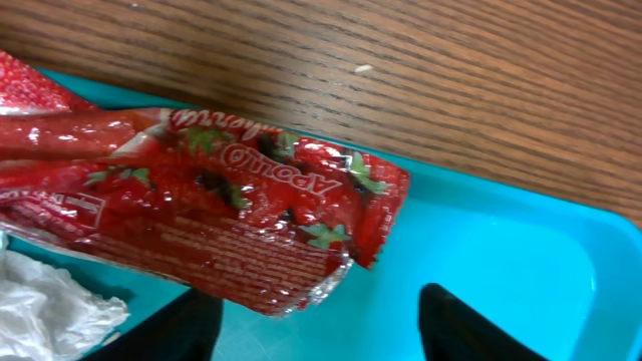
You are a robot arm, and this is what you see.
> How far do the fingertips need to slide left or right to match up with the teal tray at <534, 255> (mm)? Digits only. Positive means right.
94
> Estimate the camera's range to the teal tray at <534, 255>. (in mm) Digits only.
142
